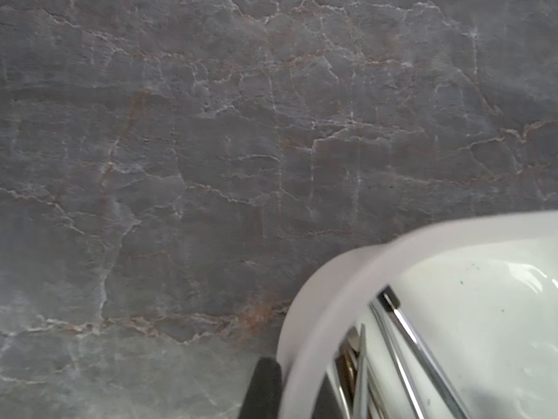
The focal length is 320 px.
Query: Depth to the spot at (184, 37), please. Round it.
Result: 14 centimetres
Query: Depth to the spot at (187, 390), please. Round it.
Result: 14 centimetres
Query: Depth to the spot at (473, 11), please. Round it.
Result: 16 centimetres
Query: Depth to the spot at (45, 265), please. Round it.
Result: 13 centimetres
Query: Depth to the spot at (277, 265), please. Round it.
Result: 14 centimetres
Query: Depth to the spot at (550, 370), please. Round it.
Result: 14 centimetres
